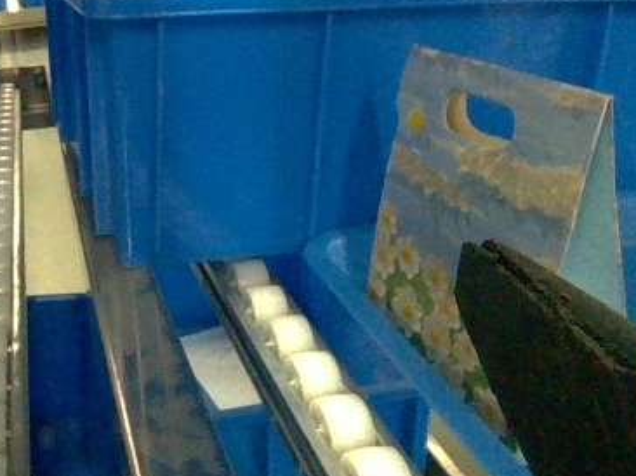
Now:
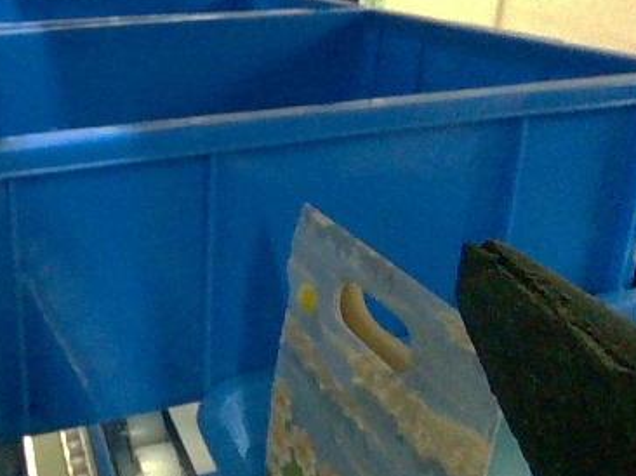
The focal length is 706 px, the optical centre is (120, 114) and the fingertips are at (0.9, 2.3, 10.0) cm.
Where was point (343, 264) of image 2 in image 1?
[450, 80]
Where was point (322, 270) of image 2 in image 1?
[431, 91]
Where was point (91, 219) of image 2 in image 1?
[224, 64]
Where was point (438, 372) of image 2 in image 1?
[540, 133]
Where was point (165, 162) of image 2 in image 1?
[290, 17]
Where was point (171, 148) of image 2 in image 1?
[295, 4]
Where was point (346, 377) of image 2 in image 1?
[452, 170]
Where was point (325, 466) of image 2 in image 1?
[429, 258]
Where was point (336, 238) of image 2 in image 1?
[444, 62]
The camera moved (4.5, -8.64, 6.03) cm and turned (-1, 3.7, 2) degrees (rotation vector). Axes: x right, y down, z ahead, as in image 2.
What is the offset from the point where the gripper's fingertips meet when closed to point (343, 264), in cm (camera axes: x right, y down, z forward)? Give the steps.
Match in image 1: (450, 80)
Lens distortion: small
With the camera's turn undone = (450, 80) rotated by (1, -3.7, -2) degrees = (395, 58)
Parallax in y = 58 - 264 = -206 px
Pixels from centre = 58 - 114 = -56 px
Depth = (focal length * move down - pixels from centre * move ahead) / parallax = (706 * (-8.64) - (-56) * 6.03) / (-206) = (-6099.84 - (-337.68)) / (-206) = -5762.16 / (-206) = 28.0 cm
Right of the camera = (x - centre x) * depth / focal length = (343 - 120) * 28.0 / 706 = 8.8 cm
Down from the camera = (y - centre y) * depth / focal length = (264 - 114) * 28.0 / 706 = 5.9 cm
From the fingertips = (right, down, depth) - fingertips = (8.8, 5.9, 28.0) - (0.9, 2.3, 10.0) = (7.9, 3.6, 18.0) cm
Between the fingers? no
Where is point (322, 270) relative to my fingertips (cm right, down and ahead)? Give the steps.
Match in image 1: (431, 91)
Lens distortion: small
With the camera's turn undone = (431, 91) rotated by (1, -3.7, -2) degrees = (377, 70)
Parallax in y = 70 - 270 = -200 px
Pixels from centre = 70 - 114 = -44 px
Depth = (focal length * move down - pixels from centre * move ahead) / parallax = (706 * (-8.64) - (-44) * 6.03) / (-200) = (-6099.84 - (-265.32)) / (-200) = -5834.52 / (-200) = 29.2 cm
Right of the camera = (x - centre x) * depth / focal length = (322 - 120) * 29.2 / 706 = 8.4 cm
Down from the camera = (y - centre y) * depth / focal length = (270 - 114) * 29.2 / 706 = 6.5 cm
From the fingertips = (right, down, depth) - fingertips = (8.4, 6.5, 29.2) - (0.9, 2.3, 10.0) = (7.5, 4.2, 19.2) cm
Between the fingers? no
